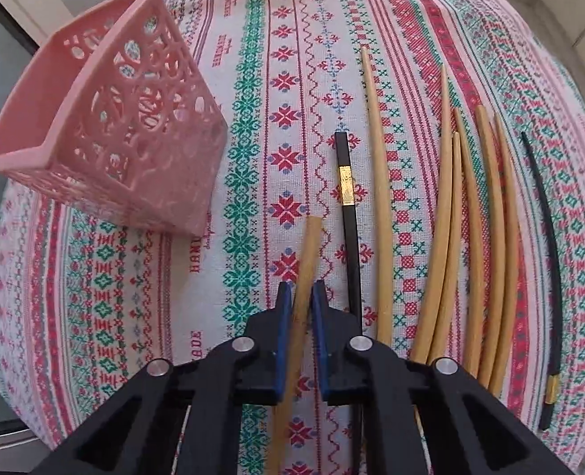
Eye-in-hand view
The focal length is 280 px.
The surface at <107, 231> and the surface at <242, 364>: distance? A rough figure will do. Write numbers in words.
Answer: six inches
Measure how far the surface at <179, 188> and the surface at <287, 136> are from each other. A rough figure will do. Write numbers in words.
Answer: three inches
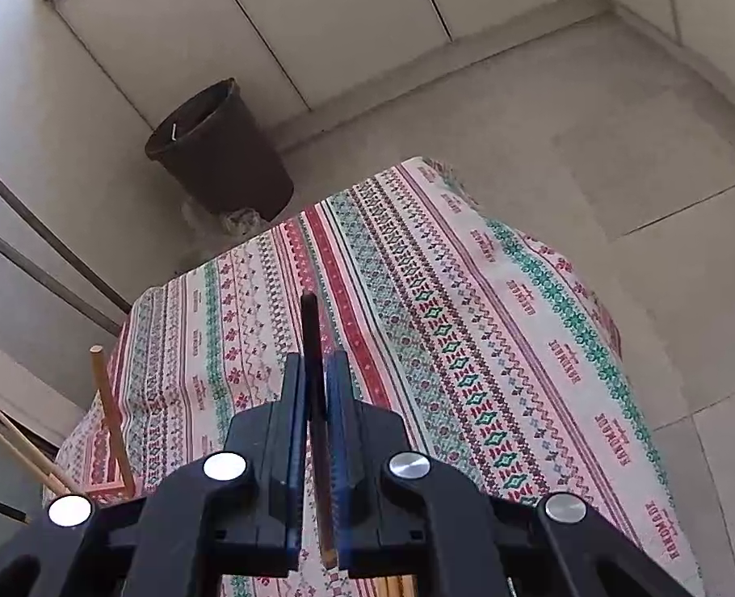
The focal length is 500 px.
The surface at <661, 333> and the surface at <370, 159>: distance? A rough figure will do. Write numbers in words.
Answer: thirty inches
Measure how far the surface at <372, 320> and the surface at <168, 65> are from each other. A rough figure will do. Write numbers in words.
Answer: thirty-nine inches
